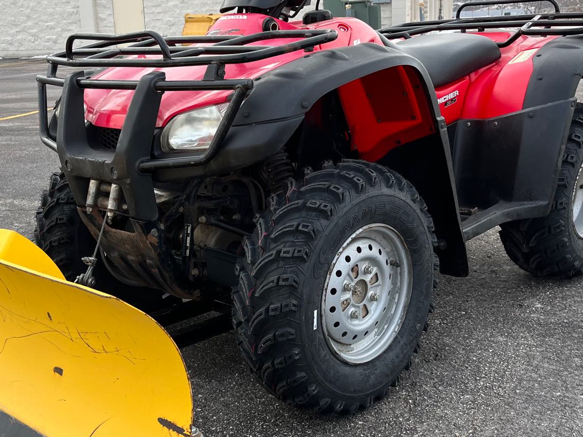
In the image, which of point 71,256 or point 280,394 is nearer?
point 280,394

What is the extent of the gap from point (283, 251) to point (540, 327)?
5.58ft

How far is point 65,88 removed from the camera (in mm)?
2556

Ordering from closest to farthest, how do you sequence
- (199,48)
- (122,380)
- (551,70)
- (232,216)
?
(122,380)
(199,48)
(232,216)
(551,70)

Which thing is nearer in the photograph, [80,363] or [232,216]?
[80,363]

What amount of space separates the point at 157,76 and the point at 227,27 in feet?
2.46

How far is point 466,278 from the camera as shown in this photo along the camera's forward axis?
4.28m

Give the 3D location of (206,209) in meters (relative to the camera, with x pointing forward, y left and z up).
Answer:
(2.81, 0.31, 0.03)

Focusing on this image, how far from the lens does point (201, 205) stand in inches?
109

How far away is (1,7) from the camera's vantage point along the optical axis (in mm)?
27094

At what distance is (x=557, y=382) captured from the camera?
120 inches

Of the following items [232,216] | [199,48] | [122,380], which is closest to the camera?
[122,380]

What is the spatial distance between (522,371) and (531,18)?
81.4 inches

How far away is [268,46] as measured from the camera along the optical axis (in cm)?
279

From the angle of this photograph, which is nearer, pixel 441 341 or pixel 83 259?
pixel 83 259

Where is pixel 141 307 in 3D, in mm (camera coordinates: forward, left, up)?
(3304, 650, -386)

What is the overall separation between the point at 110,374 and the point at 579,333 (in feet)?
7.51

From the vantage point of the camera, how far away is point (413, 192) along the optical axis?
284 centimetres

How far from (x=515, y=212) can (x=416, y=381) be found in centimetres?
99

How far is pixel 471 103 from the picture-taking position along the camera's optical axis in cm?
377

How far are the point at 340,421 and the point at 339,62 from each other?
1.27 m

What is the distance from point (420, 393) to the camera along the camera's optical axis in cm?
298

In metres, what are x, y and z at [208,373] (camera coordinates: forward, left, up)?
(3.16, 0.34, -0.65)
